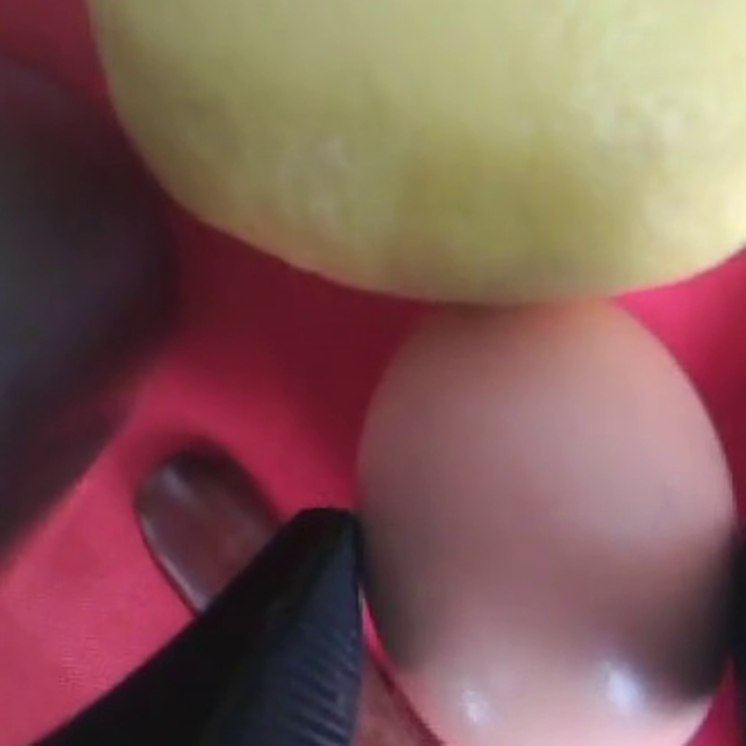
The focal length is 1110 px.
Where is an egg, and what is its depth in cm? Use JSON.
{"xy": [545, 497], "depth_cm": 10.5}
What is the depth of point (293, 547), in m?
0.11
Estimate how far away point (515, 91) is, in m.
0.09
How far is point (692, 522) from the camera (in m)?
0.11
